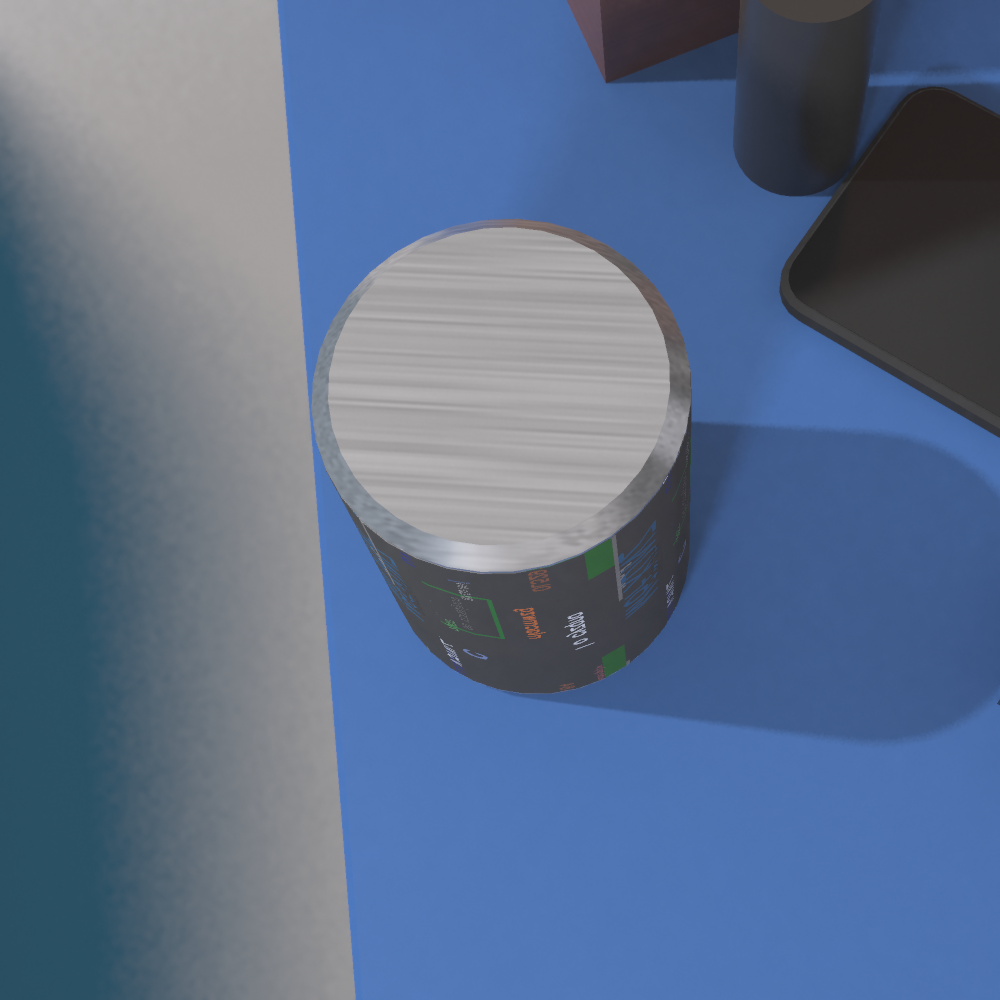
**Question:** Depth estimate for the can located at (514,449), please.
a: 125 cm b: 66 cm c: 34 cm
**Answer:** c

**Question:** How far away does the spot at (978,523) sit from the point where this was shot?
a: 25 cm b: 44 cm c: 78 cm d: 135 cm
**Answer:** b

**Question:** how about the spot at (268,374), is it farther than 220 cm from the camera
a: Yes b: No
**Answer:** b

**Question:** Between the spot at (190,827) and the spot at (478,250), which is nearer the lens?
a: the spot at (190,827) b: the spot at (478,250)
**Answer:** b

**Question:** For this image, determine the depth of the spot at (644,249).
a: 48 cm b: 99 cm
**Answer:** a

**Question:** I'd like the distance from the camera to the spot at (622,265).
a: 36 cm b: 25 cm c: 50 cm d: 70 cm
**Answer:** a

